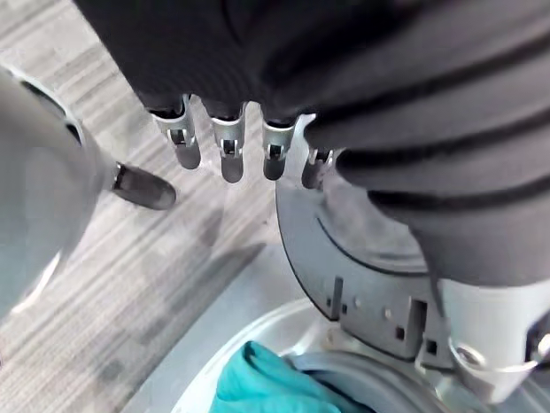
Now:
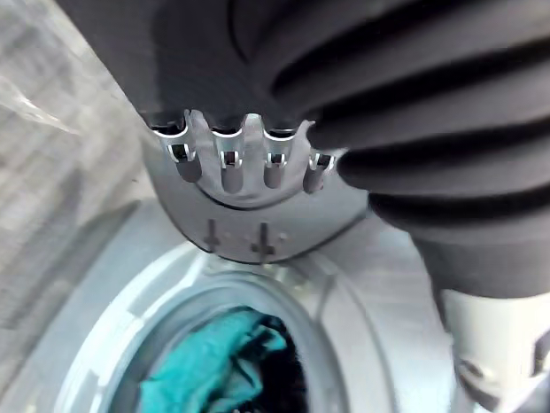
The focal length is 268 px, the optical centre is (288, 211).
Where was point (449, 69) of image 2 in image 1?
on the gripper
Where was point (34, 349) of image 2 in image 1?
[154, 370]
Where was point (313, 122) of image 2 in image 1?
on the gripper
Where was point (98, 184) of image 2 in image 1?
[233, 223]
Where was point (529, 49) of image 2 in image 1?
on the gripper
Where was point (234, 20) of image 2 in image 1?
on the gripper
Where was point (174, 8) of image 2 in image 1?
on the gripper
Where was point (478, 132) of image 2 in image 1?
on the gripper
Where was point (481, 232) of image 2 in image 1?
on the gripper
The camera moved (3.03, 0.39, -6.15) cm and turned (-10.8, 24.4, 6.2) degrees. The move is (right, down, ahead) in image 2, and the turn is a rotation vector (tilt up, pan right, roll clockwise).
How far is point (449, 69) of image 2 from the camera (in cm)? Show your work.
Match in image 1: it moves with the camera, so can't triangulate
Depth by eye ≈ 4.7 cm
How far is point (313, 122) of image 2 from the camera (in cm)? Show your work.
Match in image 1: it moves with the camera, so can't triangulate
Depth by eye ≈ 7.4 cm
